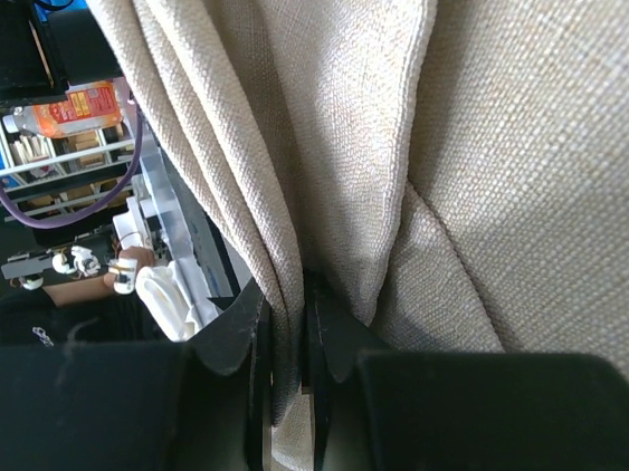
Input: what is distance of the spot at pixel [55, 45] to the camera
Output: Roughly 36cm from the viewpoint.
Input: How far apart are the spot at pixel [55, 45] and the spot at pixel [362, 198] in real space, point to point?
Output: Around 38cm.
Input: which one closer to camera, the spot at pixel [113, 165] or the spot at pixel [362, 198]?
Output: The spot at pixel [362, 198] is the nearer one.
Input: Note to self: check how much farther the spot at pixel [172, 214] is from the camera than the spot at pixel [156, 90].
Output: Looks like 47cm.
